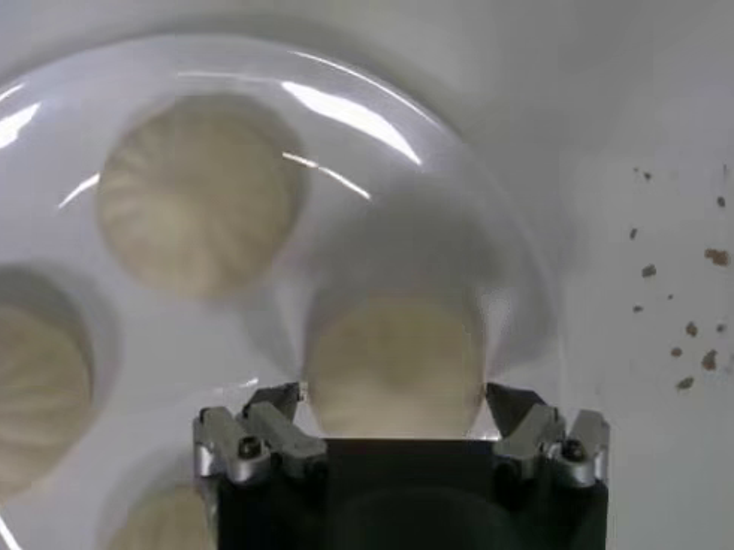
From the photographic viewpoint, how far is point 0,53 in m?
0.226

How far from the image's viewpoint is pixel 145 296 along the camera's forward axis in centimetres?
23.3

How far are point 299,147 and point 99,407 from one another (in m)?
0.156

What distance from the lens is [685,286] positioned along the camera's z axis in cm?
26.1

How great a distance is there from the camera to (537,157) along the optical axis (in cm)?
25.1

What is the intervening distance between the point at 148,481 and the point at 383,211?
0.173 metres

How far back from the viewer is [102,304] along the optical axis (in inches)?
9.09

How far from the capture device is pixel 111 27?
230mm

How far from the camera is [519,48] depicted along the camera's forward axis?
24.8 cm

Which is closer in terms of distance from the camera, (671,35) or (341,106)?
(341,106)

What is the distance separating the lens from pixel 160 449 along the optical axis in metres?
0.236

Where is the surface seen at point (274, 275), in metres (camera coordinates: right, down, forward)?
(-0.045, 0.000, 0.238)

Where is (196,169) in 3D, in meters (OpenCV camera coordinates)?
(-0.074, -0.045, 0.211)

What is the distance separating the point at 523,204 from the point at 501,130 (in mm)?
39

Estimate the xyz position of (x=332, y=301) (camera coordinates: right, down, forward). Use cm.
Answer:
(-1.7, 1.3, 24.1)

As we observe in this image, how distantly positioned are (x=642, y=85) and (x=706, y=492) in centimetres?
22.3

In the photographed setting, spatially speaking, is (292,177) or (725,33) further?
(725,33)

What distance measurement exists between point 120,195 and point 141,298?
0.050 m

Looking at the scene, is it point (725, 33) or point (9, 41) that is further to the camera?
point (725, 33)

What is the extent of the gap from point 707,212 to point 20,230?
13.44 inches

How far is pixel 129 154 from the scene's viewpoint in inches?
8.34
